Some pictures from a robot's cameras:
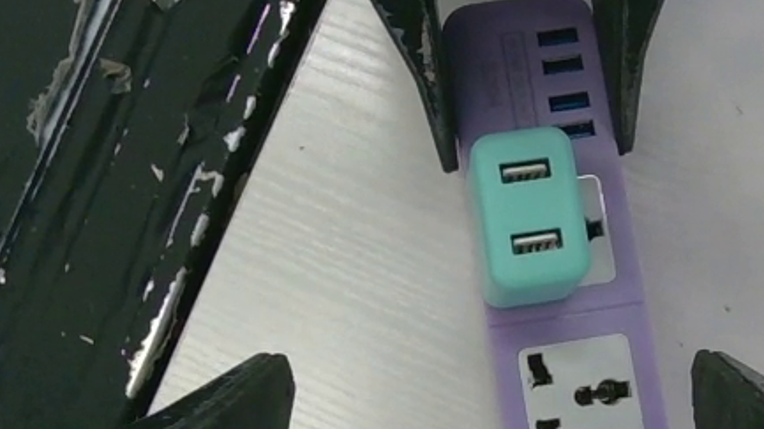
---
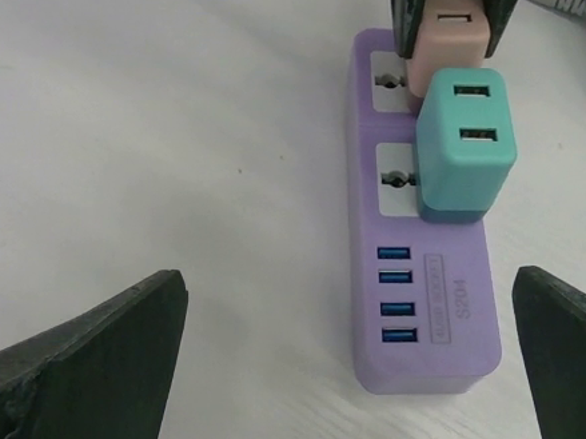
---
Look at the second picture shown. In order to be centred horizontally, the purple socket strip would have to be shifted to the left.
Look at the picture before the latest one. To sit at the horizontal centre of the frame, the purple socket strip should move left.
